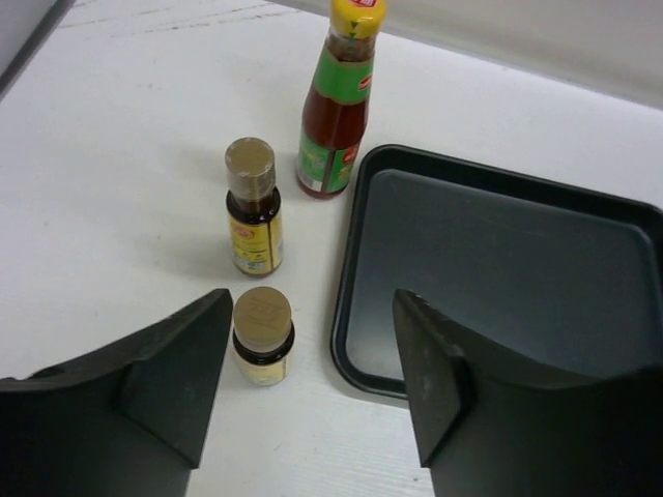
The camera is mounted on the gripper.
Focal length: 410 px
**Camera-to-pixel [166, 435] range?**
8.8cm

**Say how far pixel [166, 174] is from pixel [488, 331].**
33.6cm

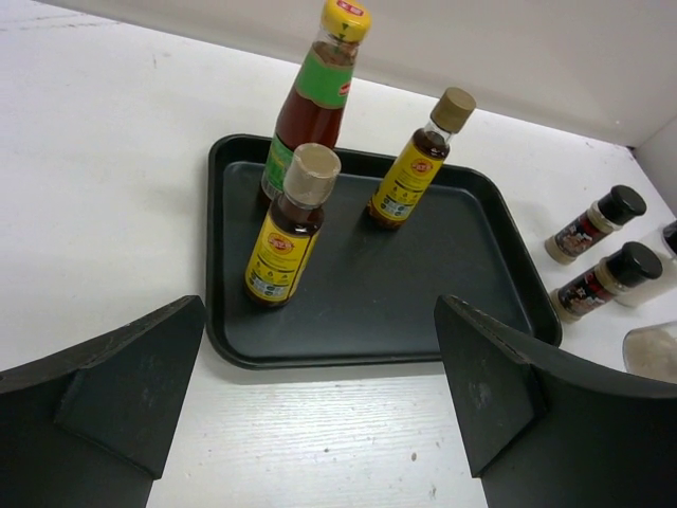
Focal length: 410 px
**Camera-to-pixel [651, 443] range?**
5.2cm

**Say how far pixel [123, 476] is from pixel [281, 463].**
21.1cm

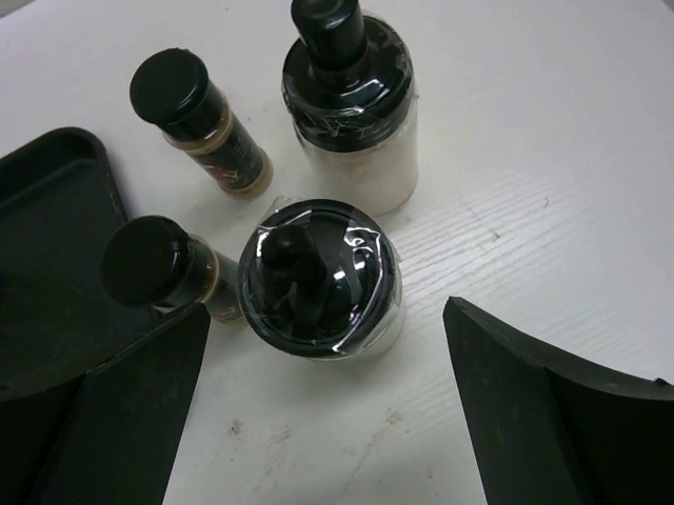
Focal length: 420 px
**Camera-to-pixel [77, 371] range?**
8.6cm

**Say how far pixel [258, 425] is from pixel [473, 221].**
18.4cm

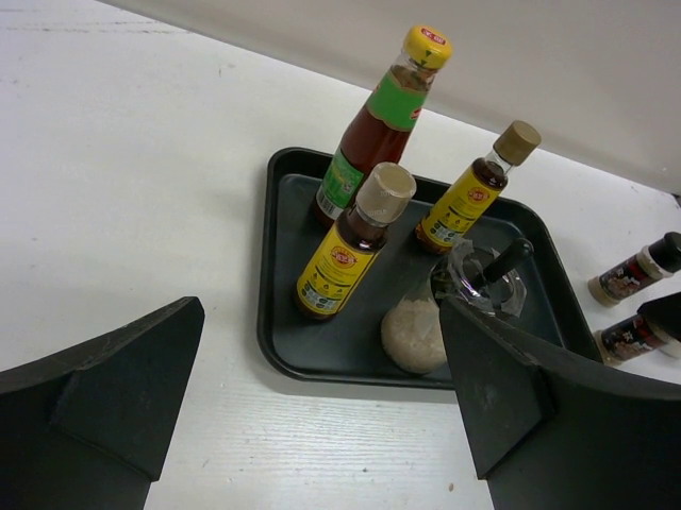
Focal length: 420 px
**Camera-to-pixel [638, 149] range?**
69.1cm

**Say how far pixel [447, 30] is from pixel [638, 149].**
41.3cm

